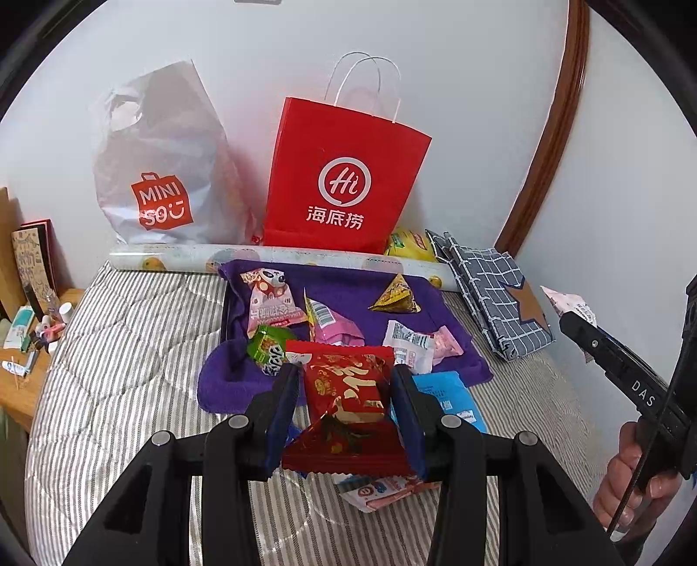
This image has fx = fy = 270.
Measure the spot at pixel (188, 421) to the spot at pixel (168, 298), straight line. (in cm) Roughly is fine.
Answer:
18 cm
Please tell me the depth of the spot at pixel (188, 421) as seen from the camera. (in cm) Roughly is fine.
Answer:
21 cm
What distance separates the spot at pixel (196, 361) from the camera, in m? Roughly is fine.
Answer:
0.26 m
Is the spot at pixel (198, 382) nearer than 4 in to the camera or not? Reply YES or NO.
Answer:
NO
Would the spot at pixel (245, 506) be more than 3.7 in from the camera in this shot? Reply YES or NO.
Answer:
NO
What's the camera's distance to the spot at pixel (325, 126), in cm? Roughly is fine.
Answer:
32 cm
